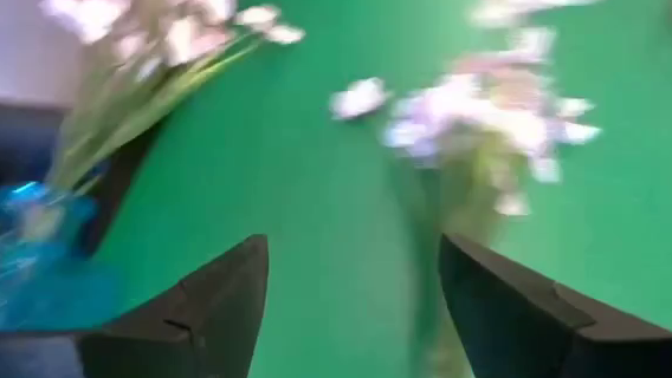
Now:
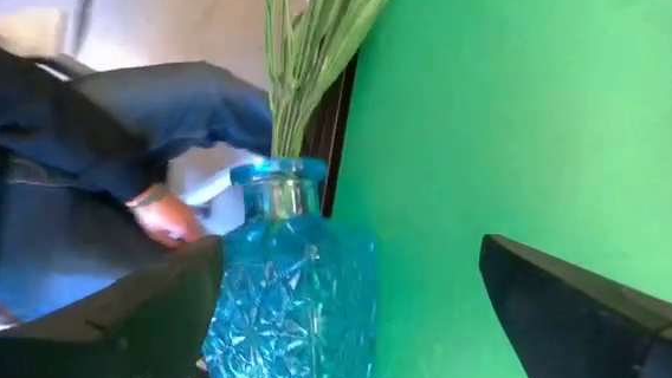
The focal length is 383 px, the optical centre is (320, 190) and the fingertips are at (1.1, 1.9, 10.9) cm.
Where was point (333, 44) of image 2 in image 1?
[133, 116]
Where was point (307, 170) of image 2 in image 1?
[75, 207]
